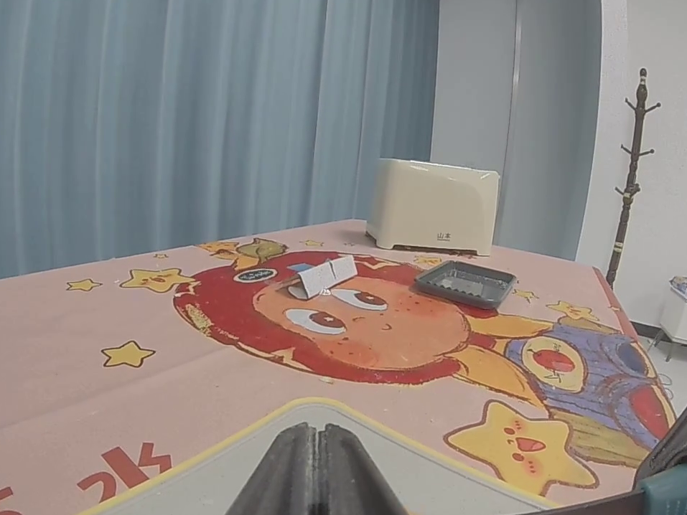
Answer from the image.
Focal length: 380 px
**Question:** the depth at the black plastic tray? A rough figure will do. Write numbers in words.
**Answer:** forty-seven centimetres

